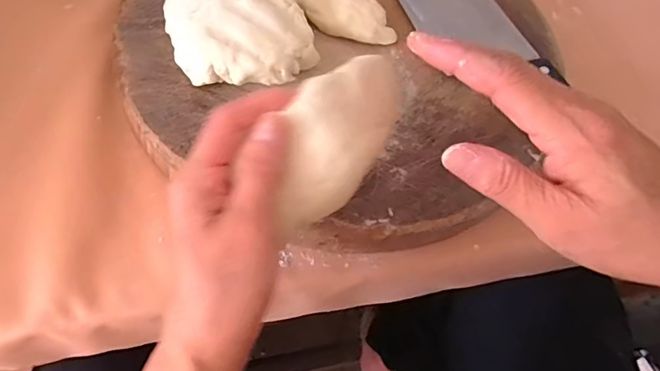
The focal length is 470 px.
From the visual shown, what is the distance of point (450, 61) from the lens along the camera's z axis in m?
0.222

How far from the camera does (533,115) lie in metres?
0.216

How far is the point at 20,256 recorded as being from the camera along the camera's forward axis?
28.1 cm

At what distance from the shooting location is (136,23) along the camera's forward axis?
348mm

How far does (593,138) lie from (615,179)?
0.017 m

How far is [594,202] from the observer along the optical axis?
0.699 ft

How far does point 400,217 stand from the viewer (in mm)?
316

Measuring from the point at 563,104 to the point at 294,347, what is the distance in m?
0.837

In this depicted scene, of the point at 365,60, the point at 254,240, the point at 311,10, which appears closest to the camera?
the point at 254,240

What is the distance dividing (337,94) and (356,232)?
0.339 feet

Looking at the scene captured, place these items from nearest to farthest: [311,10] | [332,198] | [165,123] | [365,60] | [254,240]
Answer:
1. [254,240]
2. [332,198]
3. [365,60]
4. [165,123]
5. [311,10]

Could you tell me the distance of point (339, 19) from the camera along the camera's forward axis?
0.370 meters

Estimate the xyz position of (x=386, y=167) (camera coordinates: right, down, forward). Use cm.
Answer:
(3.6, -1.3, 33.2)

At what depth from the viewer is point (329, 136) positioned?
0.752ft

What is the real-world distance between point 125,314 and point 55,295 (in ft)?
0.148

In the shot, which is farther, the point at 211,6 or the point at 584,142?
the point at 211,6

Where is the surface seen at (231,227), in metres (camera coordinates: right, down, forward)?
(-0.043, 0.018, 0.202)

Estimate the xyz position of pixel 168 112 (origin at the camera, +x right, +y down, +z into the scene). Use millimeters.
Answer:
(-116, -52, 319)

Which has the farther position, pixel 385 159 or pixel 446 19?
pixel 446 19

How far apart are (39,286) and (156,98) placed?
0.484 feet

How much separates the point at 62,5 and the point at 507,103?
395 mm

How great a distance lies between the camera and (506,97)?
0.218 metres

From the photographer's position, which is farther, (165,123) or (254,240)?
(165,123)
